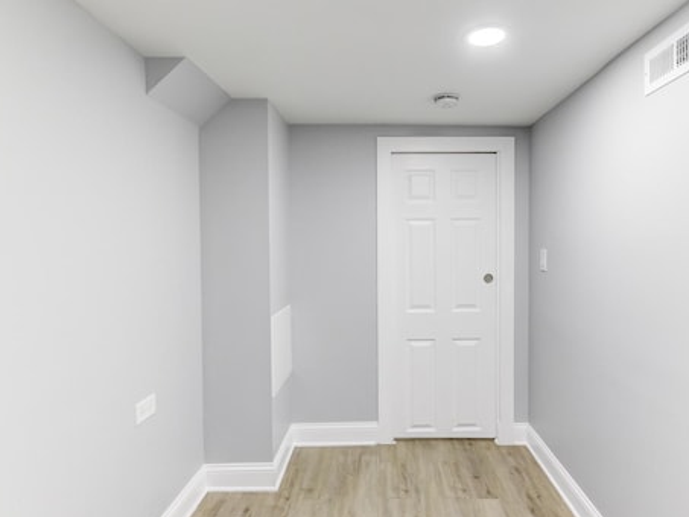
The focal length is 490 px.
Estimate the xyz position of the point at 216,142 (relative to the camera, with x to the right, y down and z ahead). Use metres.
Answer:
(-0.70, -0.65, 2.85)

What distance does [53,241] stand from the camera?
1705 millimetres

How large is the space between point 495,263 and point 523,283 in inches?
9.6

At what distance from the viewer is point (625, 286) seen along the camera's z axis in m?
1.96

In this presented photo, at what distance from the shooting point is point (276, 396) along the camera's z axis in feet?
9.89

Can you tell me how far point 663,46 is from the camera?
63.8 inches

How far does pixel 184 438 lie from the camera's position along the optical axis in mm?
2700

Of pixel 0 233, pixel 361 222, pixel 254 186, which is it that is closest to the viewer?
pixel 0 233

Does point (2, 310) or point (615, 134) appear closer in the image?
point (2, 310)

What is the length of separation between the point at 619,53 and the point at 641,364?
130 cm

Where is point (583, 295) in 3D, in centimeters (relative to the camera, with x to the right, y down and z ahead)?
(123, 19, 242)

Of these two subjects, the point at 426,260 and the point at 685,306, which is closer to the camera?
the point at 685,306

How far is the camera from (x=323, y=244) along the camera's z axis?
3.45 meters

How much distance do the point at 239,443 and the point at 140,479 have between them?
749 mm

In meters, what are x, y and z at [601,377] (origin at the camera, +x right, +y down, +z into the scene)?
(1.20, 0.56, 2.19)

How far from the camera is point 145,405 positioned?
7.41ft

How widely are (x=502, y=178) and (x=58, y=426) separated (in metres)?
2.81

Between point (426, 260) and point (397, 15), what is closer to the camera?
point (397, 15)

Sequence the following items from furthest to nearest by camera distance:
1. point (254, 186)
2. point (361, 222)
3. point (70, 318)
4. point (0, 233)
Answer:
point (361, 222) → point (254, 186) → point (70, 318) → point (0, 233)

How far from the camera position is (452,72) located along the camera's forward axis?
7.46 ft

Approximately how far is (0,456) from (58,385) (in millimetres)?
271

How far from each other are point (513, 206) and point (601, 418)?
160cm

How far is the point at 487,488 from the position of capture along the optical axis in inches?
110
